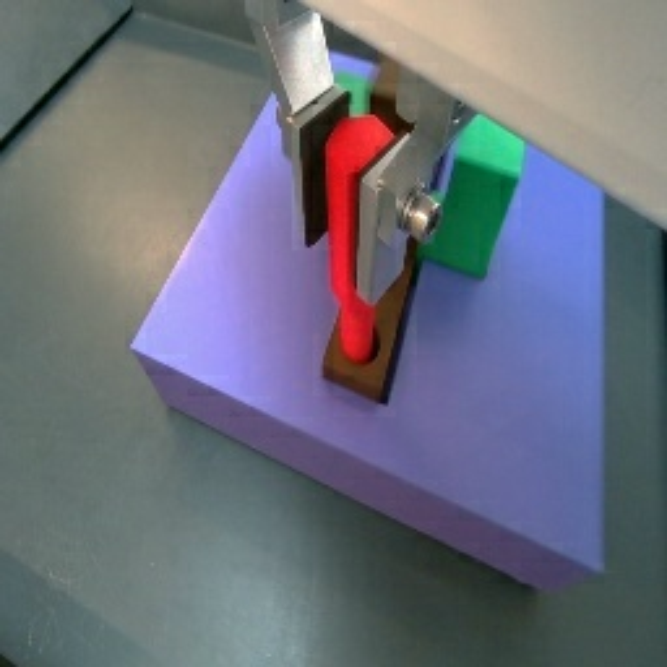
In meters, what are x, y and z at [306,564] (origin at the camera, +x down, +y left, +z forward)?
(0.093, 0.011, 0.218)

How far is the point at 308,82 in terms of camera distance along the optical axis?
0.438 ft

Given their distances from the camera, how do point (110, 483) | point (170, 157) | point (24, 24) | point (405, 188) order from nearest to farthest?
point (405, 188)
point (110, 483)
point (170, 157)
point (24, 24)

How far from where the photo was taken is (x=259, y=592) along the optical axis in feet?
0.696

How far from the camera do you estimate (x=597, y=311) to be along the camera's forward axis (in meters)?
0.220

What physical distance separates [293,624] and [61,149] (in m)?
0.351

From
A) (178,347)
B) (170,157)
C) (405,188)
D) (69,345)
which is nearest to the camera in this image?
(405,188)

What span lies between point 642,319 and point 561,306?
0.111m

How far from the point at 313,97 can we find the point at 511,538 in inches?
6.28

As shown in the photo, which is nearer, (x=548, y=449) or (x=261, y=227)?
(x=548, y=449)

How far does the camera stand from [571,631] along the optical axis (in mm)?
205

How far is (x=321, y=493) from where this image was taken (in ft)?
0.766

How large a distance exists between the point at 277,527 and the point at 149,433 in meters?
0.091

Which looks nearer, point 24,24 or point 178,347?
point 178,347

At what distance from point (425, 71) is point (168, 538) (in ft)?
0.720

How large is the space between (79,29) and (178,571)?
41.2 cm

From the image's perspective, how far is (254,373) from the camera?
0.671 feet

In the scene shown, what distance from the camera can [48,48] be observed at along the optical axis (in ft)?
1.261

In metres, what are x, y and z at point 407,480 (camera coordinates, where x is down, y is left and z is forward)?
(0.050, -0.037, 0.183)

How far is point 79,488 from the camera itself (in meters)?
0.234

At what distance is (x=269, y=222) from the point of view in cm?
24.7

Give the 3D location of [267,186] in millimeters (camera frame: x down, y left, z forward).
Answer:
(-71, 38, 260)
